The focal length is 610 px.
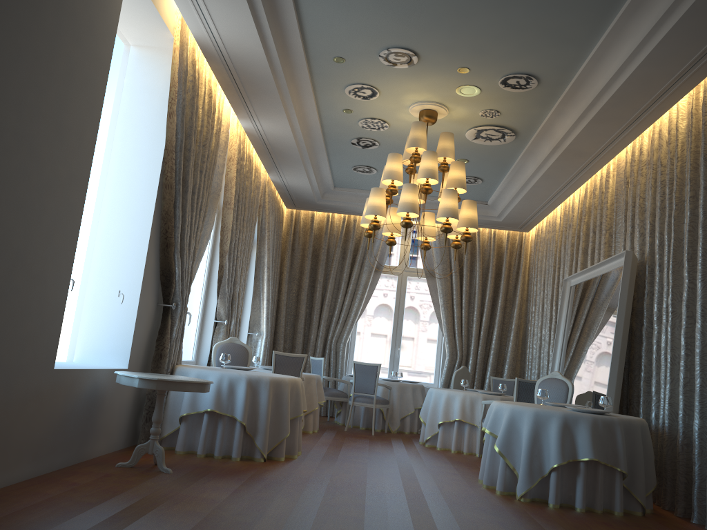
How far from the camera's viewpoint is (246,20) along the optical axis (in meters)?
5.67

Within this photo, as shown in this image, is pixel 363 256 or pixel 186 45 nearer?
pixel 186 45

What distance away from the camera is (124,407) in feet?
19.2

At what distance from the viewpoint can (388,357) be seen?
18.9 m

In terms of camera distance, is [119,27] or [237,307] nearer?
[119,27]

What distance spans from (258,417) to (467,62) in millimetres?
4283

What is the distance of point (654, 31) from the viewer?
5235mm

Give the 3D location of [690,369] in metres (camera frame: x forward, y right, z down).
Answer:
(5.74, 3.16, 0.98)

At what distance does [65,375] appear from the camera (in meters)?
4.66

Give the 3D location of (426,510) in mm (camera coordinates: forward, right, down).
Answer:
(4703, 560, 1885)

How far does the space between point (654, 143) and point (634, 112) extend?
0.65 m

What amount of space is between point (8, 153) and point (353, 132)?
5.64 meters

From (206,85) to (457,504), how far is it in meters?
5.19

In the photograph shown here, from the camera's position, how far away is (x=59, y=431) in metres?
4.65

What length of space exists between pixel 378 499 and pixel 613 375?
3.17 metres

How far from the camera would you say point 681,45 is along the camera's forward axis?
530cm

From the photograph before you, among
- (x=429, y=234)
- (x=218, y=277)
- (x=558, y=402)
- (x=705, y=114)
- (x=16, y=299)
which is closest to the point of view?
(x=16, y=299)

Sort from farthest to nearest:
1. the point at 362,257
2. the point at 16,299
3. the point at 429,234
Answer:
the point at 362,257
the point at 429,234
the point at 16,299

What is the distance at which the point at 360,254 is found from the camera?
12.4 metres

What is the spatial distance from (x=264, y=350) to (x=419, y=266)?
364 inches

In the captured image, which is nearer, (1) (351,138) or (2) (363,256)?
(1) (351,138)

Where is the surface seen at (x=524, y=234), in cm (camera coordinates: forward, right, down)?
(1244, 347, -62)

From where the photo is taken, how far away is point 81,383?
194 inches
